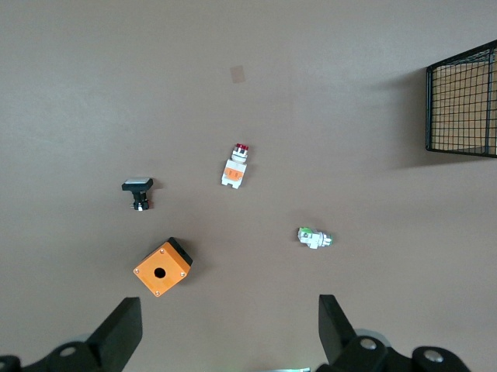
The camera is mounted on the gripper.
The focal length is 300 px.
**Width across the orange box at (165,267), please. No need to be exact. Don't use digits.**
ten centimetres

